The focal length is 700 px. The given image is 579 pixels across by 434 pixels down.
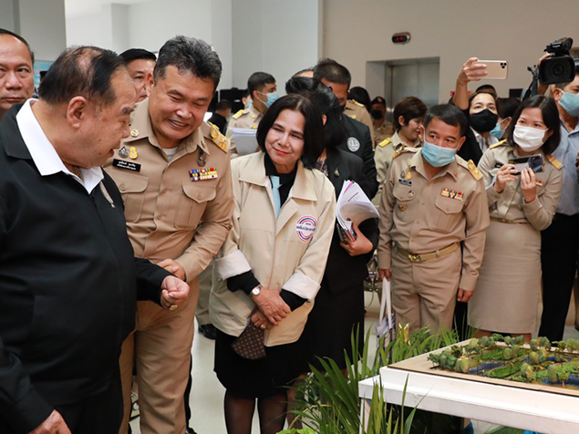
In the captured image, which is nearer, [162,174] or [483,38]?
[162,174]

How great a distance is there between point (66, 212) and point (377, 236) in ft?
4.87

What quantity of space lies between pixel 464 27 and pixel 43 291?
8.05m

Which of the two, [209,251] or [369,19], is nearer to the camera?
[209,251]

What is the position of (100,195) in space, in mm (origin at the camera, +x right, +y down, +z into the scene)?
(-432, -49, 1667)

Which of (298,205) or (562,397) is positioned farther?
(298,205)

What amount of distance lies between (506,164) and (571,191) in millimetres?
491

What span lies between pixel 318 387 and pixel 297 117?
2.98 feet

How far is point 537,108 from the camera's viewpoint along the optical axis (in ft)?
10.4

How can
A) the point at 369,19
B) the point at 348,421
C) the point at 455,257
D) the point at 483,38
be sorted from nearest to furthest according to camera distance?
the point at 348,421 < the point at 455,257 < the point at 483,38 < the point at 369,19

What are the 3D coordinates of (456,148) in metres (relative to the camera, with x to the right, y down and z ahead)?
(0.73, -0.30, 3.01)

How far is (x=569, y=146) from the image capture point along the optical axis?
11.6 feet

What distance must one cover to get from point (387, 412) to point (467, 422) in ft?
2.16

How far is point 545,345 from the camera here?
1.86 m

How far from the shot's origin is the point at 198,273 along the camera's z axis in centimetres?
224

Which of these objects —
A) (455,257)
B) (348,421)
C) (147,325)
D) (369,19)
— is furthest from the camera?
(369,19)

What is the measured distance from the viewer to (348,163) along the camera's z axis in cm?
294

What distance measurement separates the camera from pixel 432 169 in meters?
3.08

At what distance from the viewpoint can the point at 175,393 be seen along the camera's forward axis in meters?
2.26

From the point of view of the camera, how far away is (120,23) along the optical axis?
15.4 metres

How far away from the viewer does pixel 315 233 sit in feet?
8.13

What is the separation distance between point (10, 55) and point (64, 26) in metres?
7.65

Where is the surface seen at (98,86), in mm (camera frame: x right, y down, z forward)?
(-407, -280, 1553)
